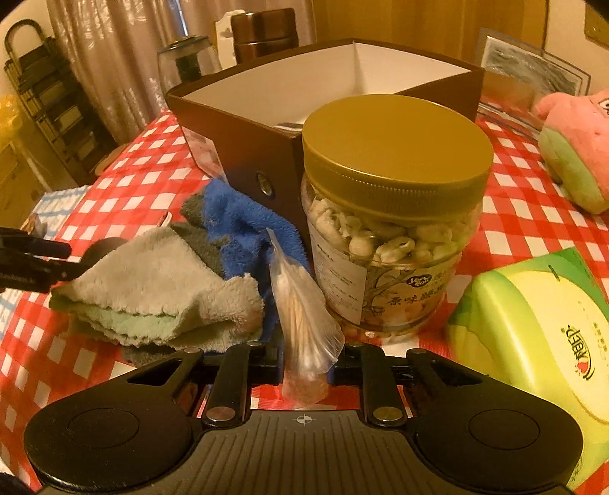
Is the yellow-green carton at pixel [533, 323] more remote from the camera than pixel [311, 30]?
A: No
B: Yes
A: No
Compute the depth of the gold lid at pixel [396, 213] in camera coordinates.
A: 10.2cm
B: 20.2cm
A: 10.2cm
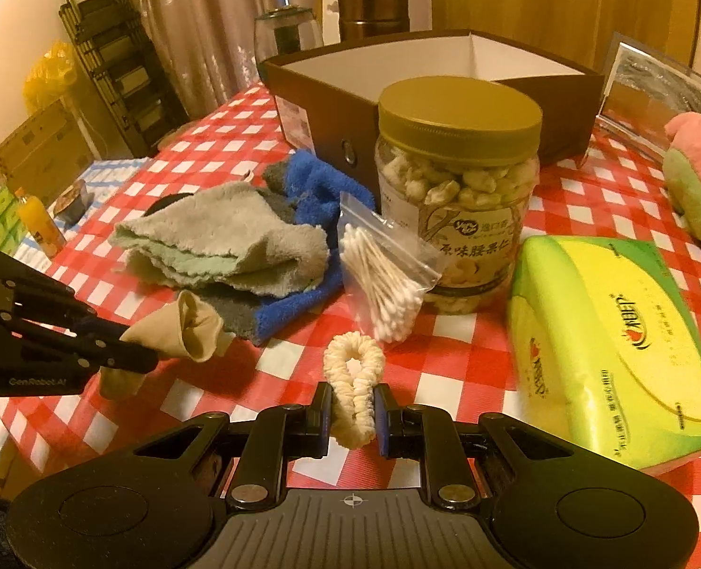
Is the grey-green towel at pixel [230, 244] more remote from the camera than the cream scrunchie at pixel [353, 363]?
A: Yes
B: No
A: Yes
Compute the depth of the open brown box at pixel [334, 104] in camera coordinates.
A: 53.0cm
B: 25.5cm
B: 25.5cm
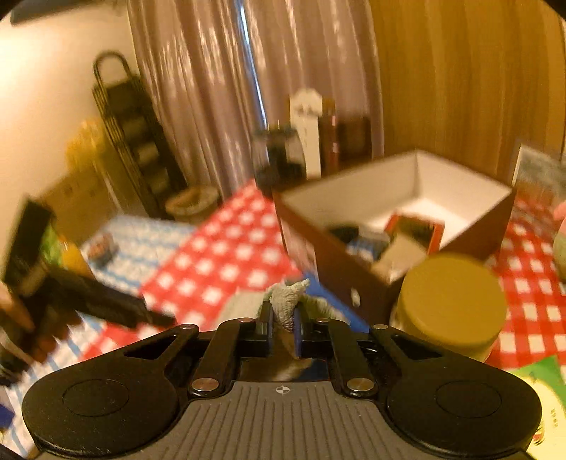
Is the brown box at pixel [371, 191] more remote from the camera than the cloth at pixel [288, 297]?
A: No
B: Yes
B: Yes
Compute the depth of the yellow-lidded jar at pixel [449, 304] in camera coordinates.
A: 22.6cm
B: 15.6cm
B: 15.6cm
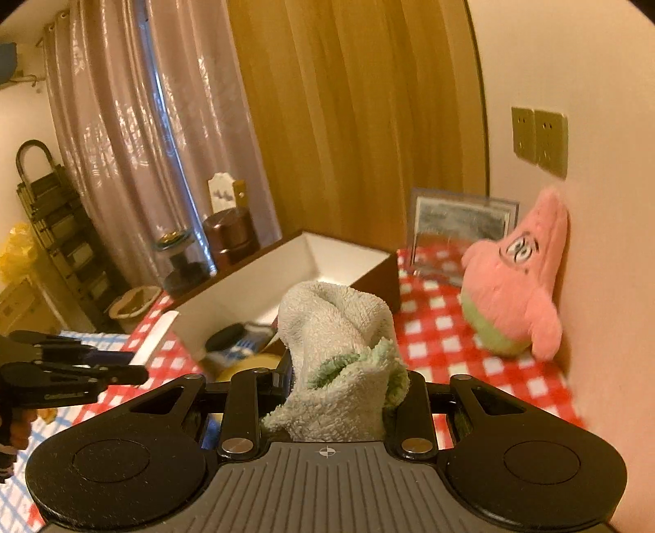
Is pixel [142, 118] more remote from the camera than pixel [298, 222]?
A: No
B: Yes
B: Yes
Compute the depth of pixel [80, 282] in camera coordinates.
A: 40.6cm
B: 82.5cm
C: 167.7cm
C: 167.7cm
